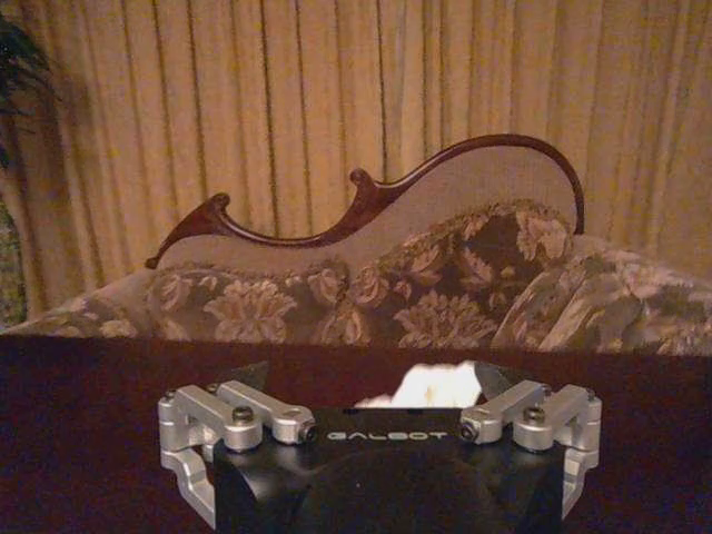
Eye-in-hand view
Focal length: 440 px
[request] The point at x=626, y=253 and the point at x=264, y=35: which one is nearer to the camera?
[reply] The point at x=626, y=253
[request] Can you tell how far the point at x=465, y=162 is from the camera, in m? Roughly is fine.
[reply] 1.6 m
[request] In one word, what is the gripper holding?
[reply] Nothing
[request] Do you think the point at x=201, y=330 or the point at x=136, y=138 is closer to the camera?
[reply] The point at x=201, y=330
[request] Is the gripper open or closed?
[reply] It is open.
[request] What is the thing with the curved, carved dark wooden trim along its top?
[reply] It is a sofa or chaise with floral cushions or fabric.
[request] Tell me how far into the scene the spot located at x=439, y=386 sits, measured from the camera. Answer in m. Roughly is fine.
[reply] 0.4 m
